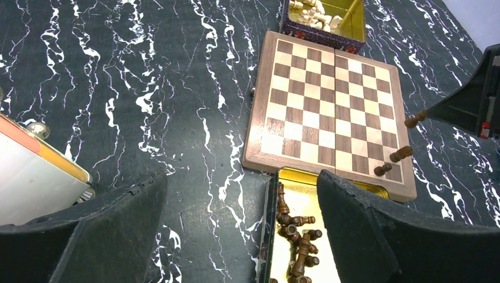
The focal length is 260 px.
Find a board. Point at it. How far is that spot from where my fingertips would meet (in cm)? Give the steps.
Where the fingertips would meet: pixel (241, 174), depth ≈ 14.9 cm
Board: pixel (327, 124), depth ≈ 43.2 cm
Forward = object depth - fingertip depth = 43.2 - 14.9 = 28.3 cm
Right of the fingertips ≈ 14.2 cm
Down from the fingertips ≈ -5.2 cm
Total distance = √(forward² + right² + down²) = √(28.3² + 14.2² + (-5.2)²) = 32.1 cm
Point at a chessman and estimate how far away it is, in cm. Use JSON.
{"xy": [313, 17], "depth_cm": 56.0}
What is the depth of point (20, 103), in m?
0.373
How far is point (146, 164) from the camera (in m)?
0.371
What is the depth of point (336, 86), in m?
0.474
